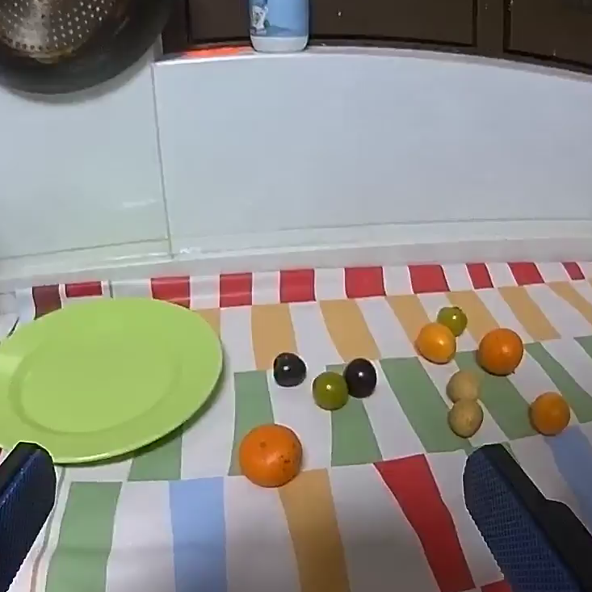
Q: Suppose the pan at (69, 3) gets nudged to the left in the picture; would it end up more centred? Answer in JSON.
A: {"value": "no"}
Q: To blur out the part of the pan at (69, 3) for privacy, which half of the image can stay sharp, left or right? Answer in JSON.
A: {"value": "right"}
